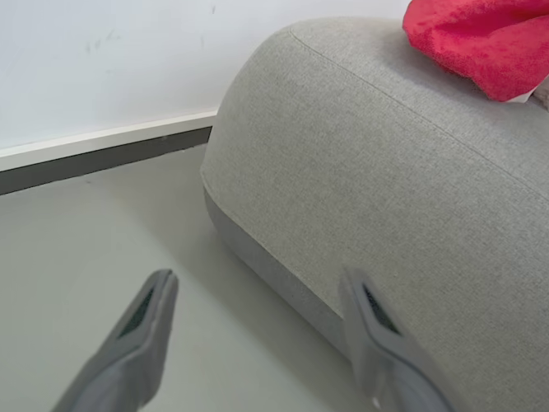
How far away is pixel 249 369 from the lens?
0.48 m

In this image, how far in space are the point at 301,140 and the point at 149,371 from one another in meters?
0.36

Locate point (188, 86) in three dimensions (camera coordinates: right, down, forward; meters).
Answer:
(-0.147, -0.204, 0.703)

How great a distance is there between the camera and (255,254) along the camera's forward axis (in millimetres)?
516

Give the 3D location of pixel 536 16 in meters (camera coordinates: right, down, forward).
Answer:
(0.232, -0.168, 0.379)

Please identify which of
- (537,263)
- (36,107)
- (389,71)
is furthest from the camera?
(36,107)

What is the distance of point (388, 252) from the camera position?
15.51 inches

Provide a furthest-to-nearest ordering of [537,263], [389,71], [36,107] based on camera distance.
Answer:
[36,107] > [389,71] > [537,263]

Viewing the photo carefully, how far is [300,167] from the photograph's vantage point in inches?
16.90

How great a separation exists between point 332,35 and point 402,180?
7.05 inches

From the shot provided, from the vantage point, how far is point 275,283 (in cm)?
51.5

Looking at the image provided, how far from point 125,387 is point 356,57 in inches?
16.18

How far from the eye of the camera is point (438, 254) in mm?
368

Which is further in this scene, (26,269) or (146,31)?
(146,31)

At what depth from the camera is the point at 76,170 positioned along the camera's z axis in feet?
2.00

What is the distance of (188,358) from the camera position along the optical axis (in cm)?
45.6

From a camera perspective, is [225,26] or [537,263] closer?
[537,263]

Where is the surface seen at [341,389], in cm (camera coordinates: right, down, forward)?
(8.9, 23.9, 50.4)

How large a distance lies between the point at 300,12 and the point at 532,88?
0.55 metres

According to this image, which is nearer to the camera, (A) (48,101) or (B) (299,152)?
(B) (299,152)

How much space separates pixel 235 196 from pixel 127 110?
267 mm

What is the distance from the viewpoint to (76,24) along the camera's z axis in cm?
48.9

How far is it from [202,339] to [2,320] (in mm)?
226
